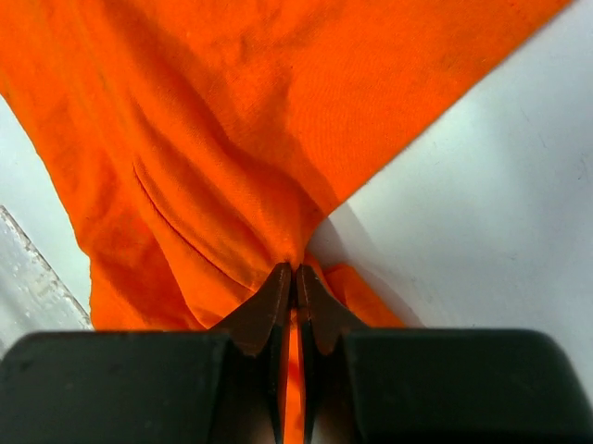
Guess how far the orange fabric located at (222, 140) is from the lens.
~15.5 cm
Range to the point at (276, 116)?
~14.6 cm
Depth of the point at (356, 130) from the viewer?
~13.4 cm
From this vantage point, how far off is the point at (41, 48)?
~19.2 cm
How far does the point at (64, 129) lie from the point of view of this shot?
~21.2 cm
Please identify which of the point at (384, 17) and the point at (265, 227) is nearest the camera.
the point at (384, 17)
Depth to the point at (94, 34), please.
~15.4 cm
